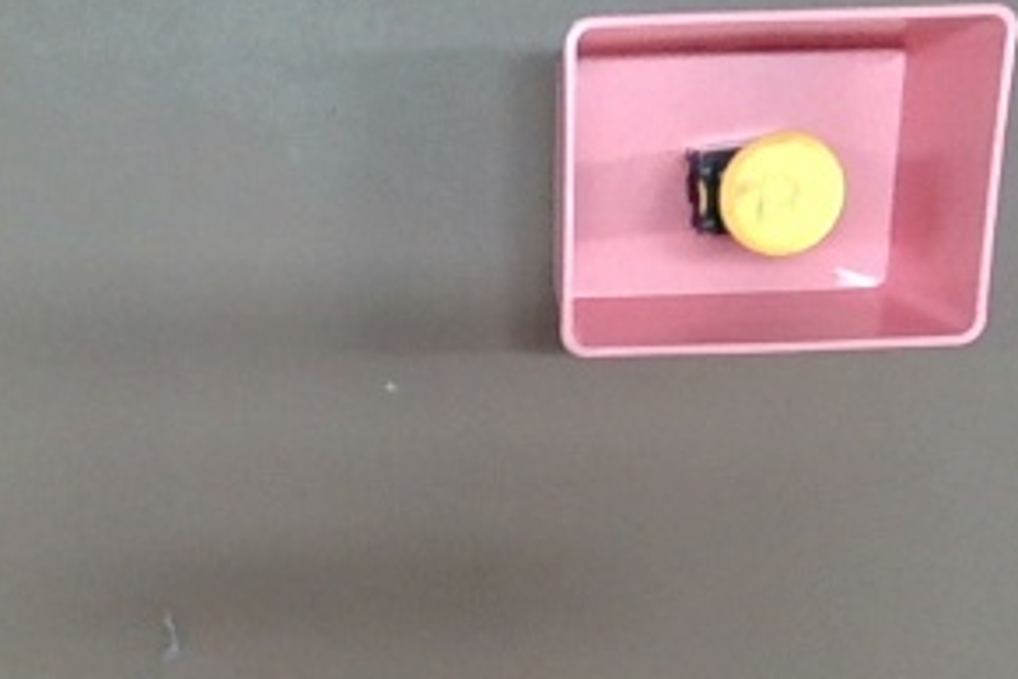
Query: What's the actual width across the yellow cap at column 781, row 197? (Unit: m) Just the number.
Result: 0.039
